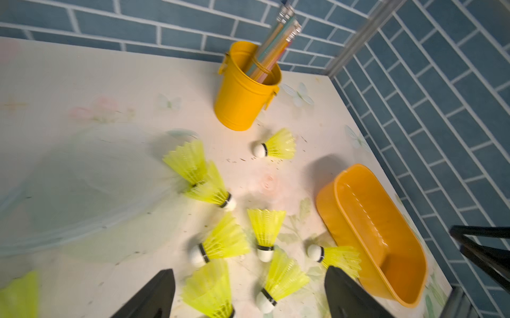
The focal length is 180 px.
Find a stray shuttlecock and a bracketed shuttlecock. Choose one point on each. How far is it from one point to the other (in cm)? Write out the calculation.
Stray shuttlecock: pixel (225, 243), depth ≈ 24.3 cm
Bracketed shuttlecock: pixel (206, 290), depth ≈ 21.6 cm
Gap in the image plane ≈ 4.7 cm
Depth gap = 24.3 - 21.6 = 2.7 cm
Total distance = √(gap in the image plane² + depth gap²) = √(4.7² + 2.7²) = 5.4 cm
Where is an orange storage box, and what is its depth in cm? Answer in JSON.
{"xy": [365, 222], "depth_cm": 43.6}
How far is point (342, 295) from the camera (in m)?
0.07
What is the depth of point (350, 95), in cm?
62.5
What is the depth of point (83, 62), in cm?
29.4
